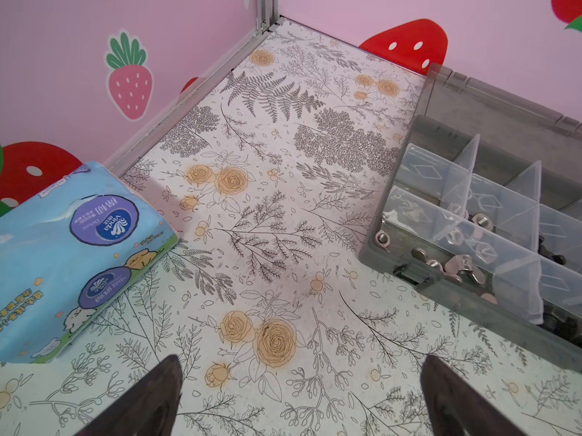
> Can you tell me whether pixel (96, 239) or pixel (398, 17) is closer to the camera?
pixel (96, 239)
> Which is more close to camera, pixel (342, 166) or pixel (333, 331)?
pixel (333, 331)
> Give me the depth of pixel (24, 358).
18.2cm
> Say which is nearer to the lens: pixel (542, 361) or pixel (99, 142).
pixel (542, 361)
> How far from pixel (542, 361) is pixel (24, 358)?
45.2cm
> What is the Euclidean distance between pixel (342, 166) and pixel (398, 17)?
30.0cm
